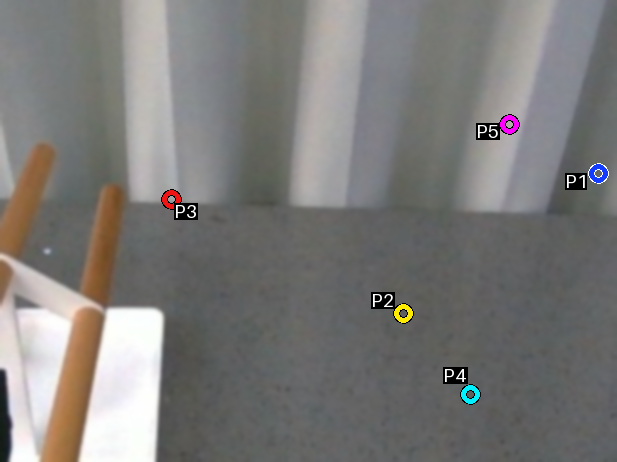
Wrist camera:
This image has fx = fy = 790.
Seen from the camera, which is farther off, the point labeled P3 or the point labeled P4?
the point labeled P3
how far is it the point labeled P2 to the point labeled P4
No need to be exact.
about 88 millimetres
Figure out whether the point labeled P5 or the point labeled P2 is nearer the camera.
the point labeled P2
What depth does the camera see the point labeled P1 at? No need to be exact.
about 747 millimetres
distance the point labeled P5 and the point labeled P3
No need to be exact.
about 296 millimetres
